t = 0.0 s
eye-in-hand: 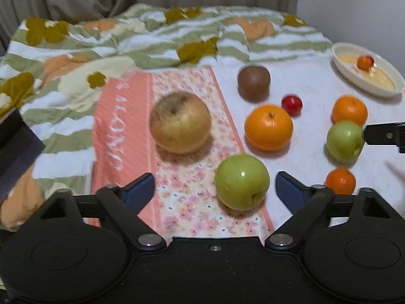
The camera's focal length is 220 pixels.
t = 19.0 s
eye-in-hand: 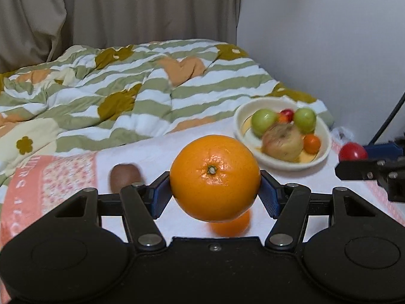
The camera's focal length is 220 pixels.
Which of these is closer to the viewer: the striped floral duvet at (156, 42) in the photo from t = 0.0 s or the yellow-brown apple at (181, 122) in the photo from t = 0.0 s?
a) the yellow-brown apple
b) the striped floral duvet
a
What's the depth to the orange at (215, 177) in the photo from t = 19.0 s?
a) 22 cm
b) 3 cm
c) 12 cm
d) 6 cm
c
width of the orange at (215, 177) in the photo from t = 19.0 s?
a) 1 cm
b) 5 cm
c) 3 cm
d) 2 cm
b
